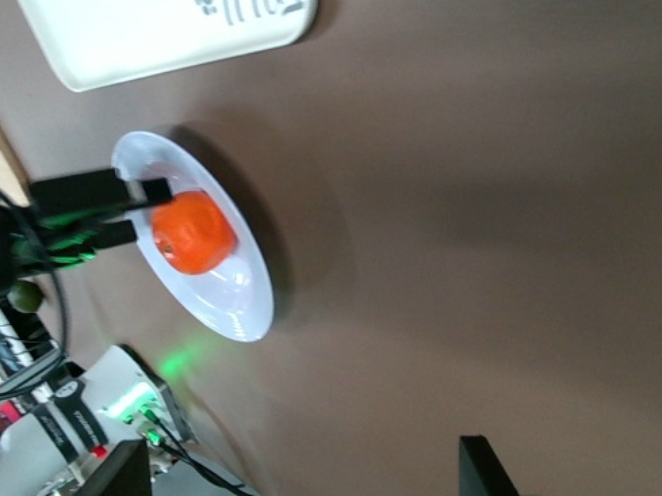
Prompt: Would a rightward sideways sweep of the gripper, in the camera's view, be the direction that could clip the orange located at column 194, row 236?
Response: No.

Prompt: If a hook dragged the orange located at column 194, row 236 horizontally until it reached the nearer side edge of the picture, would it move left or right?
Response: Left.

